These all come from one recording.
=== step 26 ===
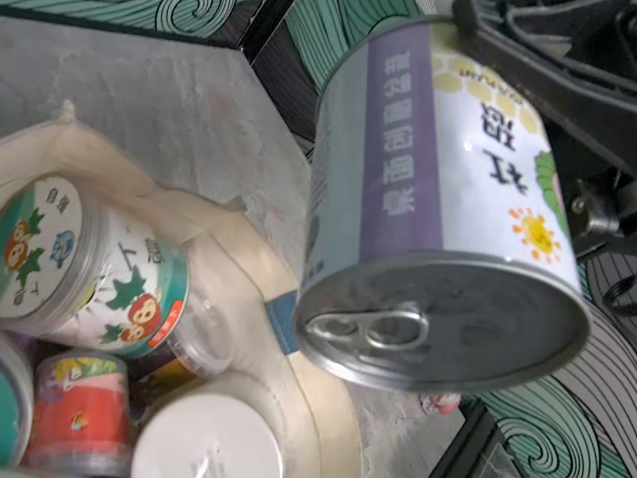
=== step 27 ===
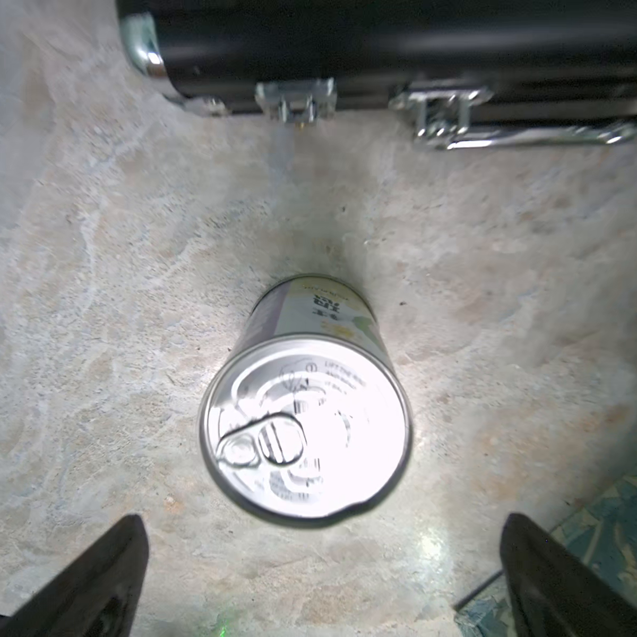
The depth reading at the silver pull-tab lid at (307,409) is 0.12m.
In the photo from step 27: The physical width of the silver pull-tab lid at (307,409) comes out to 0.07m.
